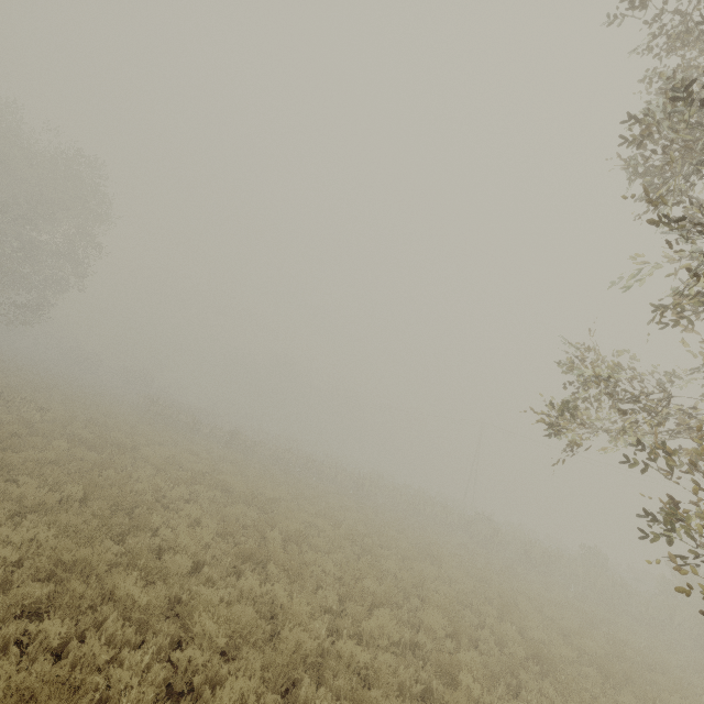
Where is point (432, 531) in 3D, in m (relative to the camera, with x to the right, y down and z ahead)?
(4.79, 10.65, 20.84)

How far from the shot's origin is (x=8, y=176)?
78.2 ft

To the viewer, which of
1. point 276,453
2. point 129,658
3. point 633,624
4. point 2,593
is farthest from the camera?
point 276,453

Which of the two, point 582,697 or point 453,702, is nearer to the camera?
point 453,702

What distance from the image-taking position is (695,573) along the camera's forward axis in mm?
3338

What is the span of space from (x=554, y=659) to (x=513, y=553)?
16.3 metres

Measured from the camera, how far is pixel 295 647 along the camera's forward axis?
5.27 m

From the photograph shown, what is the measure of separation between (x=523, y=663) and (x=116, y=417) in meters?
22.8

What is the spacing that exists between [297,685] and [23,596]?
4.06 metres

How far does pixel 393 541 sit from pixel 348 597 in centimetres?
725

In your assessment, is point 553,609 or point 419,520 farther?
point 419,520

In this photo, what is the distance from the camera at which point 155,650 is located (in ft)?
16.0

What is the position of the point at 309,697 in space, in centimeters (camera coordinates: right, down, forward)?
(-58, 475, 483)

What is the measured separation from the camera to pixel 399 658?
6340 millimetres

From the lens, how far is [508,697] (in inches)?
263

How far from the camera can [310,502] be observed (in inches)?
693

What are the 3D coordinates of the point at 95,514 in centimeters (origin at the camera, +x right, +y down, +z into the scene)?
(-581, 367, 796)

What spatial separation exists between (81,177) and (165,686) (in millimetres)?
34147

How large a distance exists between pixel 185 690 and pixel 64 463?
875cm

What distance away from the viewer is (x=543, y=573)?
20.6 m

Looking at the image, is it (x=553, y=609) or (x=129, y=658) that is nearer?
(x=129, y=658)

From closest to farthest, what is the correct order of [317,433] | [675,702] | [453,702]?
[453,702]
[675,702]
[317,433]
